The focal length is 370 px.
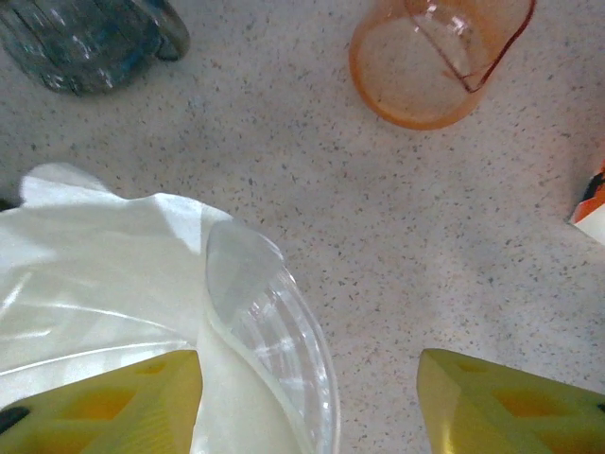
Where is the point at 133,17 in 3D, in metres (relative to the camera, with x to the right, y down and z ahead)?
(-0.104, -0.131, 0.224)

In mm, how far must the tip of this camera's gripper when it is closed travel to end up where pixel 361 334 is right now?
178

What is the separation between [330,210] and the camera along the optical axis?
0.268 m

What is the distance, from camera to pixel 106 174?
0.262 metres

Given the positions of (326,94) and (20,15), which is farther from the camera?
(326,94)

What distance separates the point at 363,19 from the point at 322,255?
184 millimetres

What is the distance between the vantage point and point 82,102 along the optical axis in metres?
0.265

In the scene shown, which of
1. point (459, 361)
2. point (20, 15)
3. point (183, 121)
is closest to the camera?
point (459, 361)

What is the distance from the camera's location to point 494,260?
27.2cm

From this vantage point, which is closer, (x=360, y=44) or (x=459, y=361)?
(x=459, y=361)

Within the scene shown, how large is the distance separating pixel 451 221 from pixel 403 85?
109 millimetres

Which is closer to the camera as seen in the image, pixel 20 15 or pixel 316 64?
pixel 20 15

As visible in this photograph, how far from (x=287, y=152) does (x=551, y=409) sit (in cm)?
23.0

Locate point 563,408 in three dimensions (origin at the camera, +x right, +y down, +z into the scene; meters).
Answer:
(0.045, 0.030, 0.063)

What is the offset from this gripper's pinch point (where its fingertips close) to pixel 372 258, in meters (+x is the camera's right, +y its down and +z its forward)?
(0.048, -0.015, 0.174)

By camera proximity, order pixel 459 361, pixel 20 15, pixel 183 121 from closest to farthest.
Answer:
pixel 459 361
pixel 20 15
pixel 183 121

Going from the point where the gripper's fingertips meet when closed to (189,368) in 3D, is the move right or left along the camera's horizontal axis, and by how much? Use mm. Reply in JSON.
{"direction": "left", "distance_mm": 28}

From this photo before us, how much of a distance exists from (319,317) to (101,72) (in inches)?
8.59

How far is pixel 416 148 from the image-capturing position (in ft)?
0.904

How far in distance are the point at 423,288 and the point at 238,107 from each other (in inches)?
7.42

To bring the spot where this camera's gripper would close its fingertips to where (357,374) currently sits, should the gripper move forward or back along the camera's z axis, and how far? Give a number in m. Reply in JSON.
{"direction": "forward", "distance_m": 0.166}

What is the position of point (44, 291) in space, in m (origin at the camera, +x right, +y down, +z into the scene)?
(-0.069, 0.016, 0.098)

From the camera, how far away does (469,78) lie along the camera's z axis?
0.925 feet

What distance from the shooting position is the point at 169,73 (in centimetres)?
27.0

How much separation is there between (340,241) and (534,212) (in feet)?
0.489

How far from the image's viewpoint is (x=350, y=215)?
26.9 cm

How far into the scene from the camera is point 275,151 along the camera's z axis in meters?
0.270
